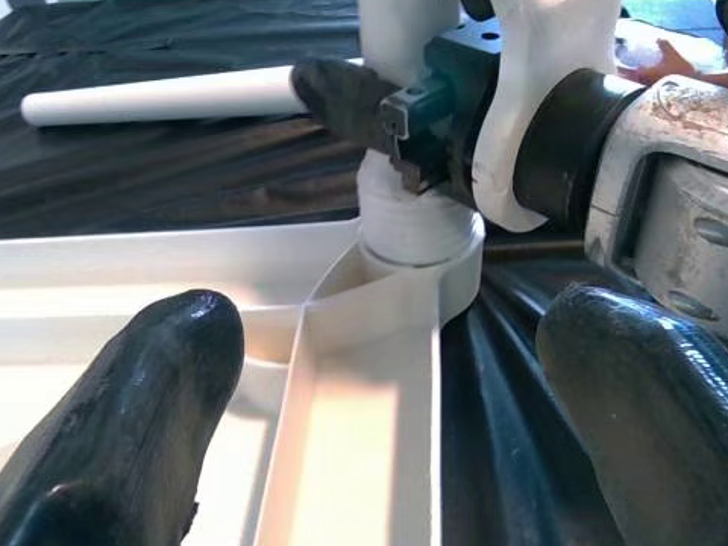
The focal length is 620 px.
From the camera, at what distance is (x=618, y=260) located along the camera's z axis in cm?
19.1

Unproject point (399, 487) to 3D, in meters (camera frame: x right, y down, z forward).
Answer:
(0.012, 0.071, 0.207)

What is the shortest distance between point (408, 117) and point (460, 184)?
37mm

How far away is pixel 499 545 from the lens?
19.2cm

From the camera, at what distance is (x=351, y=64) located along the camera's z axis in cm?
24.6

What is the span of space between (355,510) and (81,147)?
36.8 centimetres

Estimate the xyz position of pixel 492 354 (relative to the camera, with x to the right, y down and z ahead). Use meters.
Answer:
(0.051, 0.032, 0.250)

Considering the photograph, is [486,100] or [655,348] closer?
[655,348]

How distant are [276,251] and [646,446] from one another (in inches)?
9.61

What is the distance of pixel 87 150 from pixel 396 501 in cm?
36.5

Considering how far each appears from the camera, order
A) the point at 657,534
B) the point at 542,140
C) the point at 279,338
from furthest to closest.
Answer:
1. the point at 279,338
2. the point at 542,140
3. the point at 657,534

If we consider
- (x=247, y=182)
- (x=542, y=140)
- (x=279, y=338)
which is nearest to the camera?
(x=542, y=140)

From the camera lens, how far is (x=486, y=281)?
0.283m

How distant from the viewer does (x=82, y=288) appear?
32.3cm

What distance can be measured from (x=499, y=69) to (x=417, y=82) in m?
0.035

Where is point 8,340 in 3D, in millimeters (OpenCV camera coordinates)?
(-164, 31, 276)

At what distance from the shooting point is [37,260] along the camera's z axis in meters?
0.319

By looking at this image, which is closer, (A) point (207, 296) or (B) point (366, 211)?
(A) point (207, 296)

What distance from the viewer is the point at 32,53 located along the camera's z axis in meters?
0.643

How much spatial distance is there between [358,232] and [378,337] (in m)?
0.055

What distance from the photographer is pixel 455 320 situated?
270 millimetres

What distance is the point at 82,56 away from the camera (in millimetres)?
615
